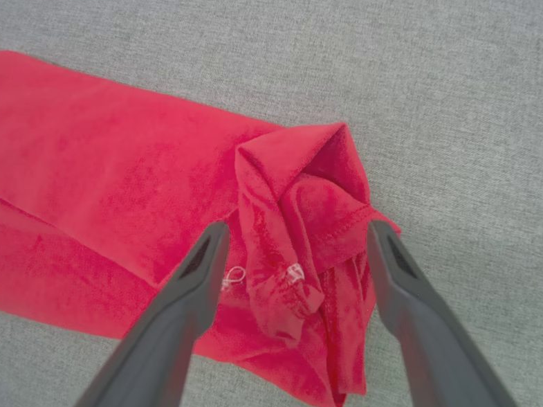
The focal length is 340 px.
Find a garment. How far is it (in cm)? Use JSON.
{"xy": [55, 151], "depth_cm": 19.2}
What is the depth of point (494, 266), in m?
0.160
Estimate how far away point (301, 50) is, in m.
0.193
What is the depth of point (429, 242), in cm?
16.5
